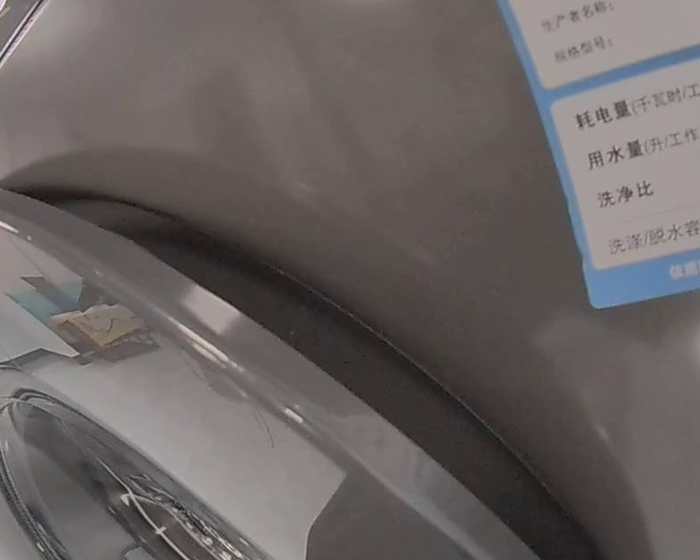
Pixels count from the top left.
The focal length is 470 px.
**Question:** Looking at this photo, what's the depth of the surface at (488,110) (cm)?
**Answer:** About 7.2 cm.

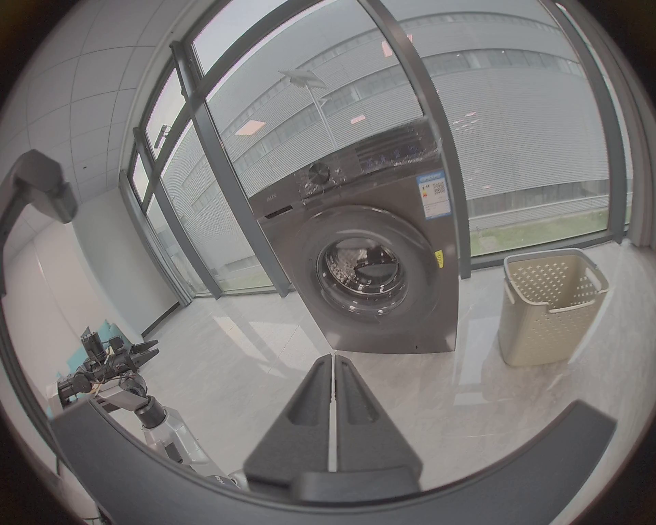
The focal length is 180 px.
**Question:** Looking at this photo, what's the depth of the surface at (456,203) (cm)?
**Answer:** About 74.8 cm.

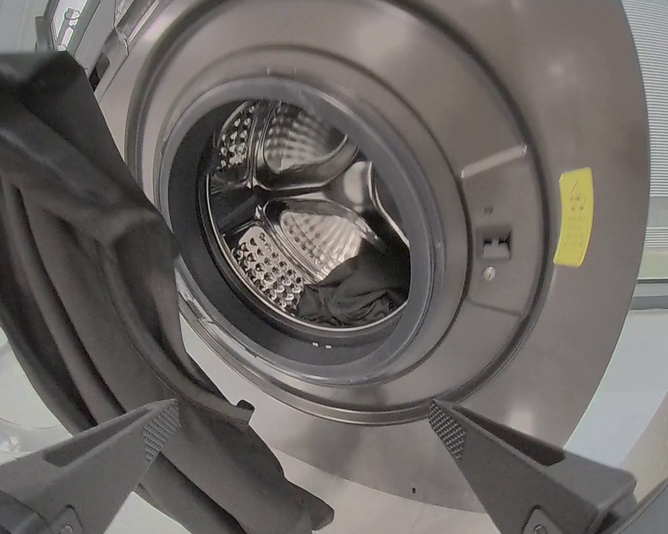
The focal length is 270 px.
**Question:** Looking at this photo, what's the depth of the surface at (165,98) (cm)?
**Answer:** About 20.1 cm.

